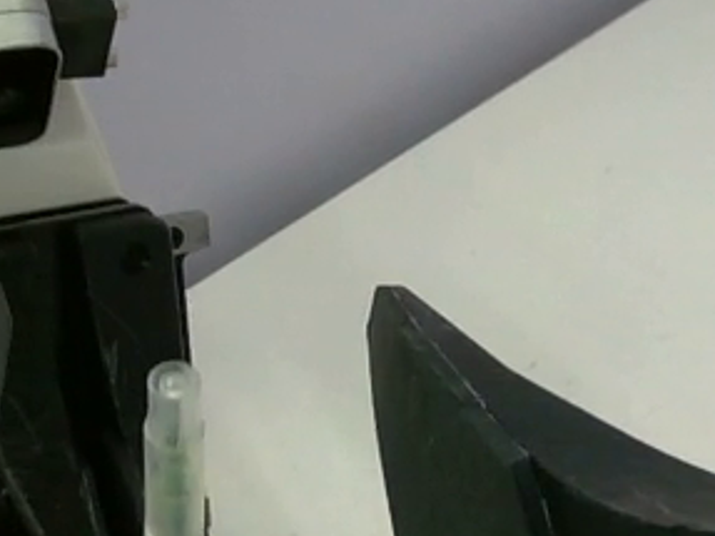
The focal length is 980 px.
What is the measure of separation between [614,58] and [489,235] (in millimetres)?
217

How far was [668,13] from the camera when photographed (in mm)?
849

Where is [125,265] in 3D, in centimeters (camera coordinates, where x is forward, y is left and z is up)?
(22.1, 5.3, 0.1)

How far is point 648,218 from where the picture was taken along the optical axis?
675 mm

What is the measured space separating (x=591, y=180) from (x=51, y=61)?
1.868ft

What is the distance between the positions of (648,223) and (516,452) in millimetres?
613

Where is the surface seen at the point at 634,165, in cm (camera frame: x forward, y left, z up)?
(72.0, -19.3, 7.4)

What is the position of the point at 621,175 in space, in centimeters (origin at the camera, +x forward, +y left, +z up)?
(71.7, -18.3, 6.7)

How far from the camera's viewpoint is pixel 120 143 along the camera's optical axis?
2.492ft

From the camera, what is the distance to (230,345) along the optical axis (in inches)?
28.70

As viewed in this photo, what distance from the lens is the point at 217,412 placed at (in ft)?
2.224

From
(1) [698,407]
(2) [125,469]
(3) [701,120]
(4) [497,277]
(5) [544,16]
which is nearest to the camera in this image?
(2) [125,469]

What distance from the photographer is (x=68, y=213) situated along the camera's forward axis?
0.745 ft

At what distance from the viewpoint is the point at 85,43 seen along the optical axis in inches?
8.44

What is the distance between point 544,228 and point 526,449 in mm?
627

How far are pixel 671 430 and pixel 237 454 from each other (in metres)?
0.260

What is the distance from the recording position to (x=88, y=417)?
217 mm

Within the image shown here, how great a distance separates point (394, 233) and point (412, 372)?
643mm

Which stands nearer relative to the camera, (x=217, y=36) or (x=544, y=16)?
(x=217, y=36)

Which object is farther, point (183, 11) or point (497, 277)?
point (183, 11)

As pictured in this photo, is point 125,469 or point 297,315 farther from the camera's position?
point 297,315

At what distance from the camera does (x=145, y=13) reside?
2.367 feet

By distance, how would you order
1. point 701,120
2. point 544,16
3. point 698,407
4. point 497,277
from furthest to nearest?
point 544,16 > point 701,120 > point 497,277 > point 698,407
